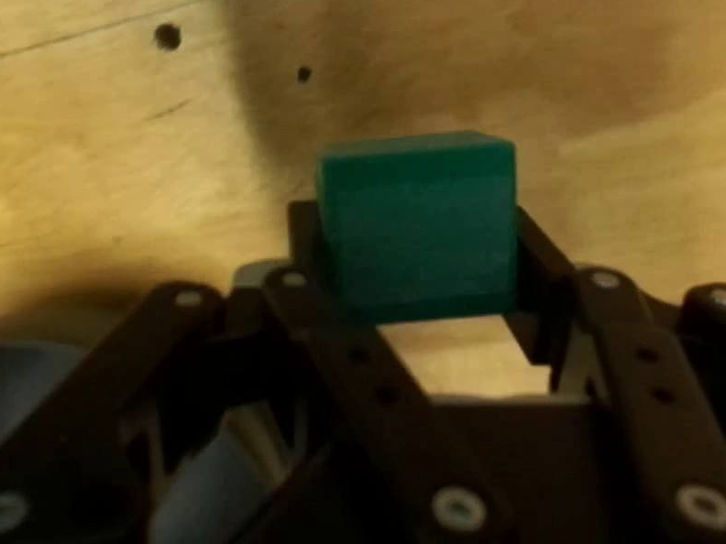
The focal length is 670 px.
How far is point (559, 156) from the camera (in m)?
0.241
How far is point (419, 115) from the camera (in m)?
0.242
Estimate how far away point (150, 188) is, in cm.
26.6
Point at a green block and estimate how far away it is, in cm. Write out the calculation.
Position in the image: (421, 218)
Edge pixels: (324, 236), (517, 219)
Apparent size = √((517 − 324)² + (236 − 219)²) = 194 px
Physical size ≈ 4.2 cm
Depth = focal length × physical size ÷ apparent size = 670 × 4.2 ÷ 194 = 14.5 cm
